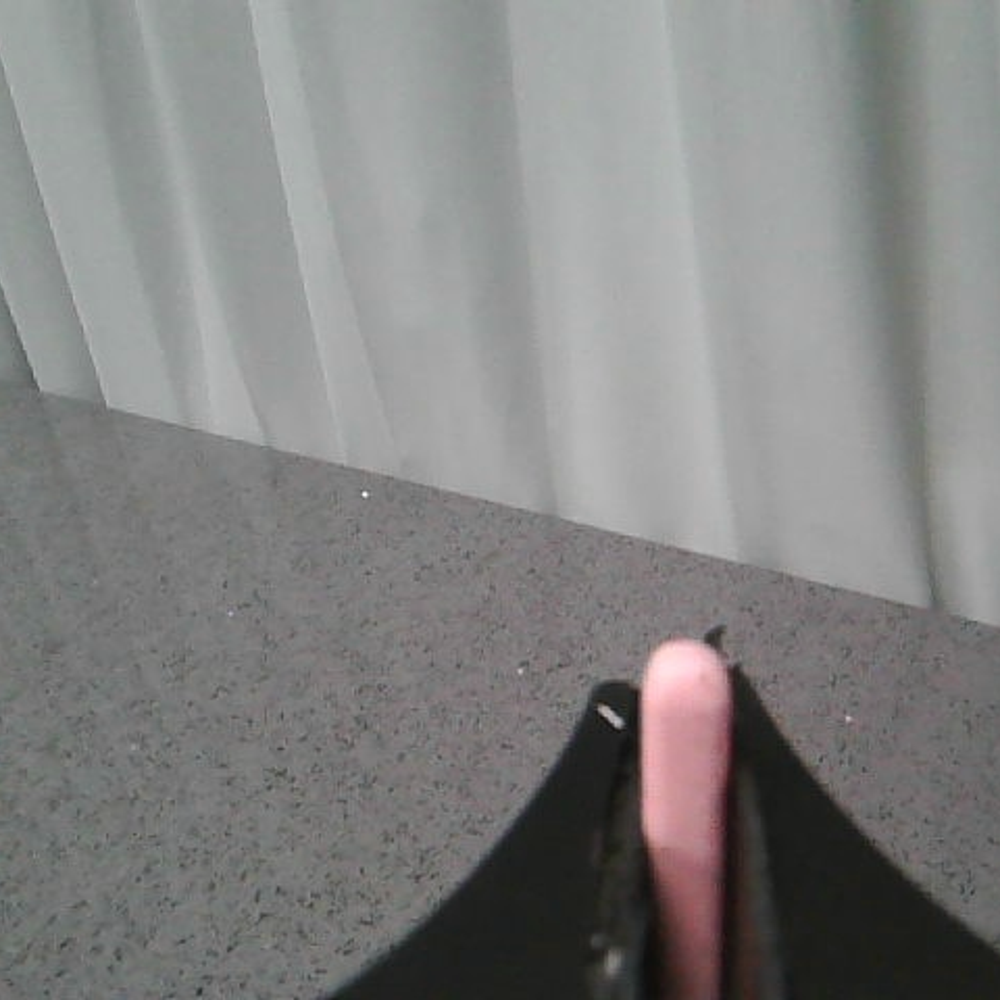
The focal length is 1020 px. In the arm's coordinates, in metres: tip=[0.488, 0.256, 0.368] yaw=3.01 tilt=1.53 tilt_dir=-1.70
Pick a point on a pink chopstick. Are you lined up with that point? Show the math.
Pink chopstick: pixel (686, 792)
Spot straight below the gripper: below the image
Error right in the image: about 0.001 m
Error up in the image: about -0.024 m, after correcting for the viewing angle (in raw pixels, the point is above the landing spot)
Image right, in the arm's axes = (cos(yaw), sin(yaw)) = (cos(3.01), sin(3.01)) = (-0.991, 0.131)
Image up, in the arm's axes = (-sin(yaw), cos(yaw)) = (-0.131, -0.991)
Move = error right * image right + error up * image up = 0.001 * (-0.991, 0.131) + (-0.024) * (-0.131, -0.991) = (0.002, 0.024) m
New position = tip + move = (0.488, 0.256) + (0.002, 0.024) = (0.490, 0.280) m
Distance to move = sqrt(0.002^2 + 0.024^2) = 0.024 m
Lined up (within 0.02 m)? 0.024 >= 0.02, so no
